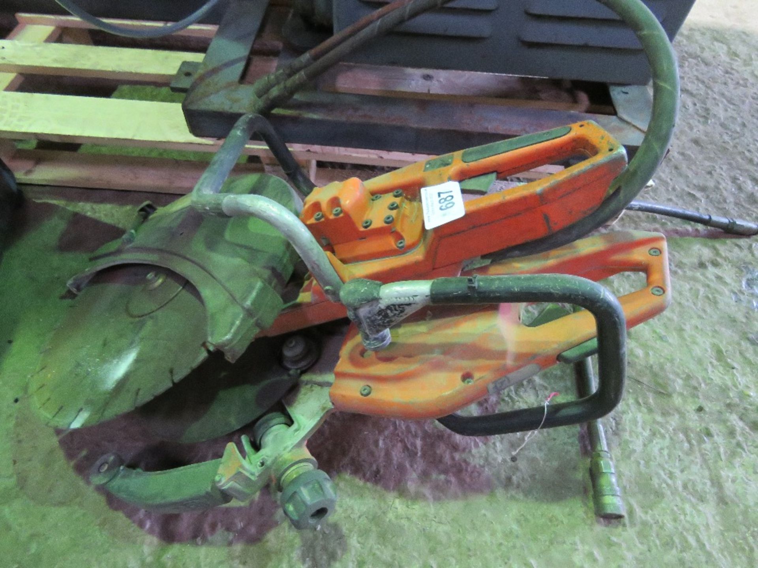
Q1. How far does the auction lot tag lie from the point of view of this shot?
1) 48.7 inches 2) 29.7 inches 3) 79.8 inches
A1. 2)

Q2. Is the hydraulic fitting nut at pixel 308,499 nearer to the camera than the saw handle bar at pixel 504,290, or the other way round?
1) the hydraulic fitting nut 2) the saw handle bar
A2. 2)

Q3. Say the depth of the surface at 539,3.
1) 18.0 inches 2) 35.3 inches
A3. 2)

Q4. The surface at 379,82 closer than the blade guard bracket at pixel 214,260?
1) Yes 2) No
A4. 2)

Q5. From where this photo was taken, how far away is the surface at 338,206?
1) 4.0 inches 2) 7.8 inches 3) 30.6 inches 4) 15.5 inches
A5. 3)

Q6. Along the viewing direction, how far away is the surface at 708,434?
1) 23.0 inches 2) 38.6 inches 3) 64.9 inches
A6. 2)

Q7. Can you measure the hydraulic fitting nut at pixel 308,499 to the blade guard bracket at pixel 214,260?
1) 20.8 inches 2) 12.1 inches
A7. 2)

